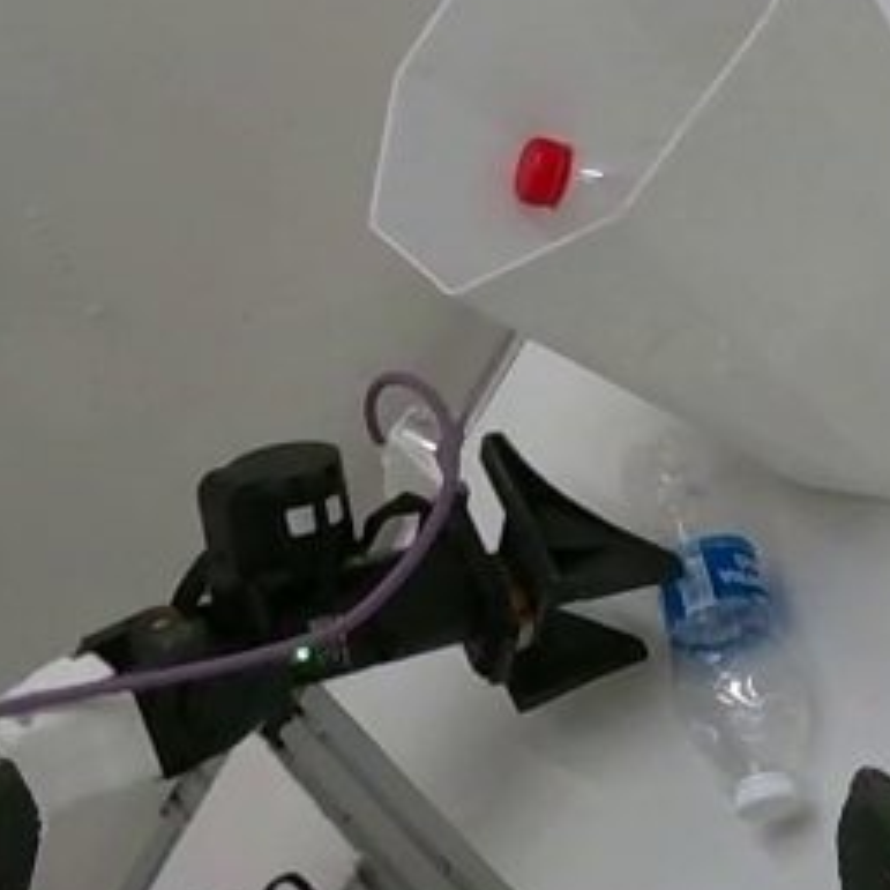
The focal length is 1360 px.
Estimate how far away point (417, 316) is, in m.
1.00
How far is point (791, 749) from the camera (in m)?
0.70
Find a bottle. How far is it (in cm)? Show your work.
Position in the image: (742, 673)
Edge pixels: (670, 639), (785, 616)
Size in the image = √((785 − 670)² + (639 − 616)²) = 117 px
True size ≈ 6.5 cm
Depth = focal length × true size / size in the image = 1360 × 6.5 / 117 = 75.6 cm
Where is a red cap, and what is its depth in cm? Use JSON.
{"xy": [548, 164], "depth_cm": 65.0}
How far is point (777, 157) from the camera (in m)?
0.50
